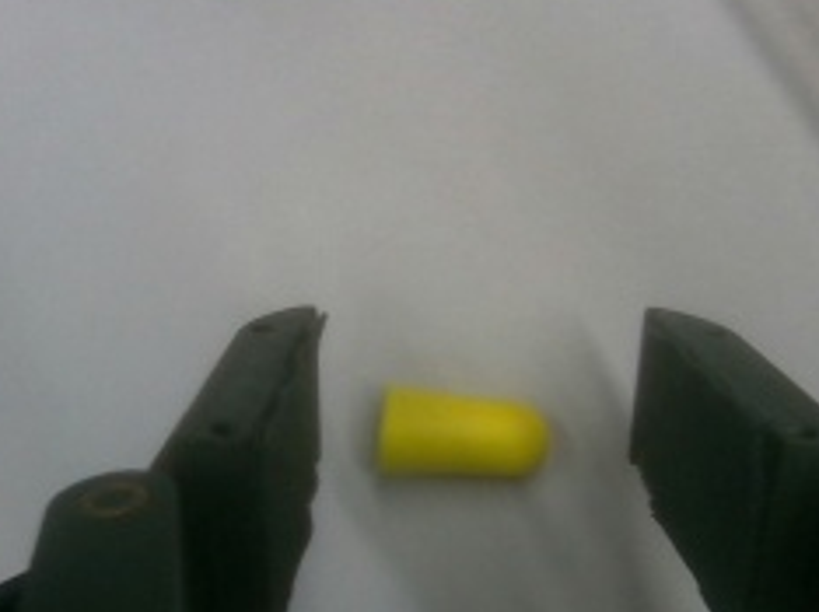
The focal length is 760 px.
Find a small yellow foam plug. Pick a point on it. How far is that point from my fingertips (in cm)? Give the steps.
Where the fingertips would meet: pixel (468, 355), depth ≈ 11.2 cm
Small yellow foam plug: pixel (460, 428), depth ≈ 11.1 cm
Ahead = object depth − fingertip depth = 11.1 − 11.2 = -0.1 cm
Right of the fingertips ≈ -0.1 cm
Down from the fingertips ≈ 1.1 cm
Straight-line distance = √(ahead² + right² + down²) = √((-0.1)² + (-0.1)² + 1.1²) = 1.1 cm
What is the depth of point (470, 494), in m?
0.115
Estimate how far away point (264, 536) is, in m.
0.069
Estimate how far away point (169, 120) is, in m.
0.132
